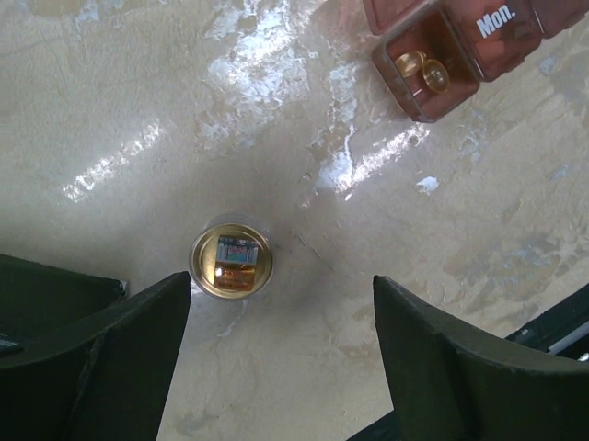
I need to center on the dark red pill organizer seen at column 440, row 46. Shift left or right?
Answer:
right
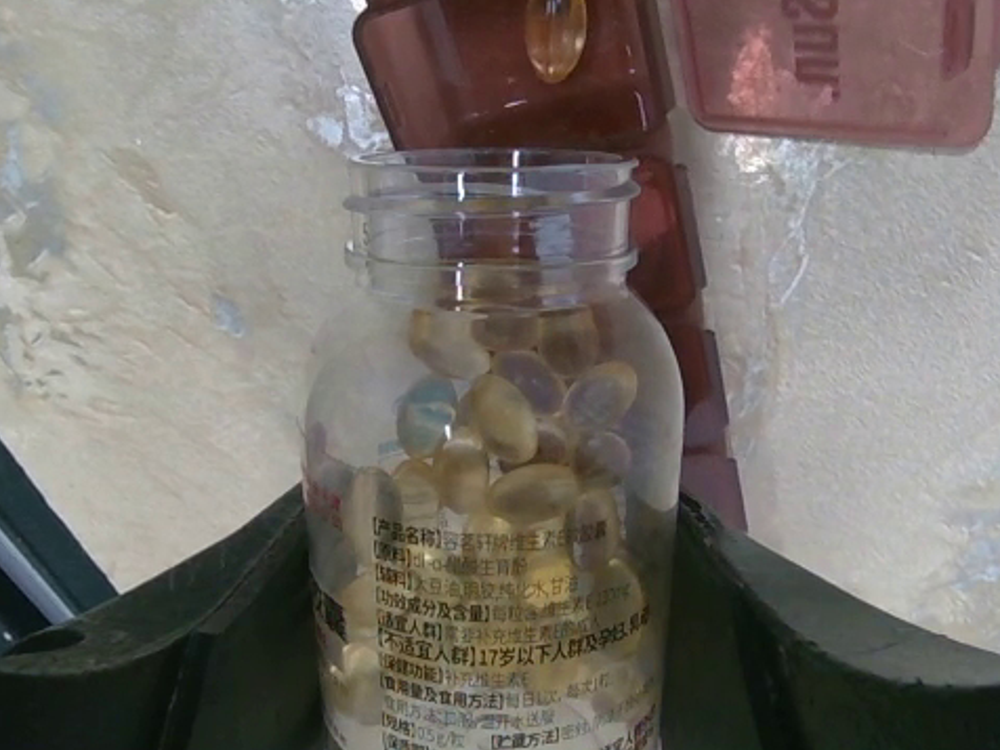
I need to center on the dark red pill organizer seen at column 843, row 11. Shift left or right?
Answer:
right
